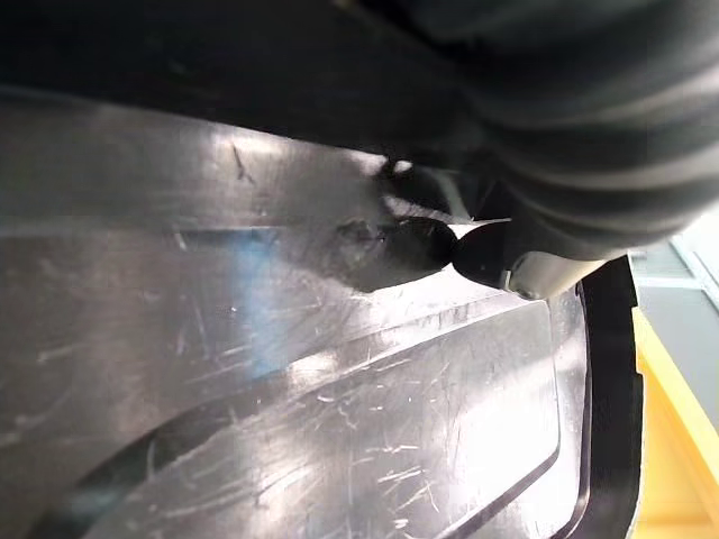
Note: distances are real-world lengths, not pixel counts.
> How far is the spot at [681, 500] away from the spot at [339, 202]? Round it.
It's about 35 cm.
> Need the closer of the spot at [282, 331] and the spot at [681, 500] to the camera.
It looks like the spot at [282, 331] is nearer.
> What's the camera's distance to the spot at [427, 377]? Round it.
10 cm from the camera.
